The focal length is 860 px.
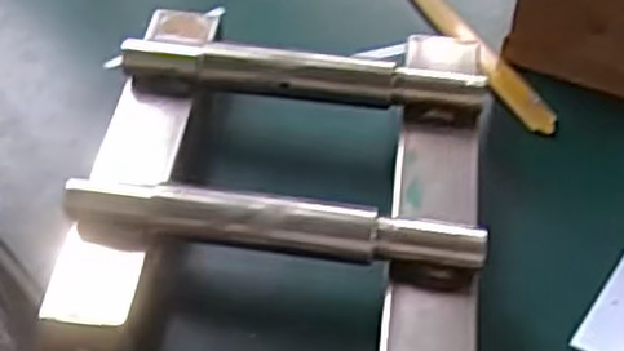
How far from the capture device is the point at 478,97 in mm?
413

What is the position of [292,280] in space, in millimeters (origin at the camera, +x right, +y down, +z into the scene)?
(-9, 48, 391)

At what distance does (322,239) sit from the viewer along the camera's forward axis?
356 mm

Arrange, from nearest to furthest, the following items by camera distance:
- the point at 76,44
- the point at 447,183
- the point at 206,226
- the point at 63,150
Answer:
1. the point at 206,226
2. the point at 447,183
3. the point at 63,150
4. the point at 76,44

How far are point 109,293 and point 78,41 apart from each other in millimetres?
196

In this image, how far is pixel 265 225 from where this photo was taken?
0.357 metres

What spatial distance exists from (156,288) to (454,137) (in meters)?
0.159

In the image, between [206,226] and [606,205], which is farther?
[606,205]

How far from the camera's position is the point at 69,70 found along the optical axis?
0.481m

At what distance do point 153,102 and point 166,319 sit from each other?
0.114 metres

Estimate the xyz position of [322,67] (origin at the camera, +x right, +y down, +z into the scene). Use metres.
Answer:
(0.005, -0.051, 0.412)

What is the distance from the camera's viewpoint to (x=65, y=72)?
47.9 cm

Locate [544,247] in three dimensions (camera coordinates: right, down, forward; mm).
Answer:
(109, 34, 406)

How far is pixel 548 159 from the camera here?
441 mm

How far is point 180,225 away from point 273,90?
9.3cm

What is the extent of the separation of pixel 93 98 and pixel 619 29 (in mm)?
278

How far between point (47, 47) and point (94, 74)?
3.5cm

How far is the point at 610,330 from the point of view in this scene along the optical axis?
1.239 feet

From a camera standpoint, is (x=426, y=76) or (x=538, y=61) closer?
(x=426, y=76)

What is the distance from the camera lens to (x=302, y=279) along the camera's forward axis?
391mm

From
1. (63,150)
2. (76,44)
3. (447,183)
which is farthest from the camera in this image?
(76,44)

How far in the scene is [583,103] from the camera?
466 mm

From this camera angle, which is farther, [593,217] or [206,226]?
[593,217]
